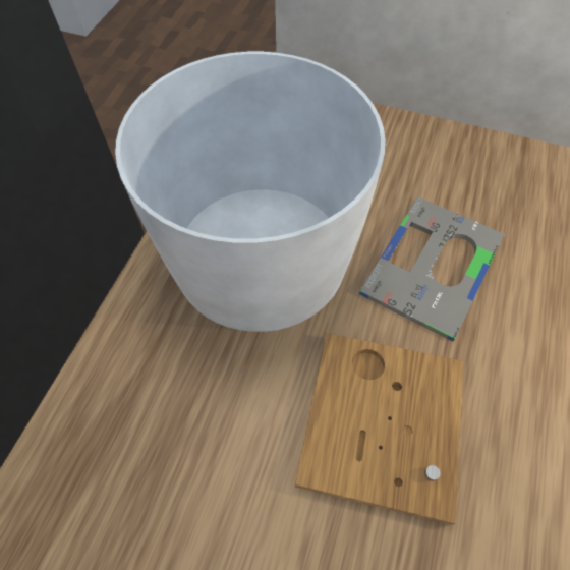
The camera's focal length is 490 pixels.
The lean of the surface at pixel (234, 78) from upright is 2°.
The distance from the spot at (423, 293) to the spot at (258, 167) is 26.6 centimetres.
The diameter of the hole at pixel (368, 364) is 3.6 centimetres.
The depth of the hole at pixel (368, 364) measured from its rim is 1.1 centimetres.
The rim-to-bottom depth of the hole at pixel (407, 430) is 0.3 centimetres.
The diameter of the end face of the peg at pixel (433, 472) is 1.3 centimetres.
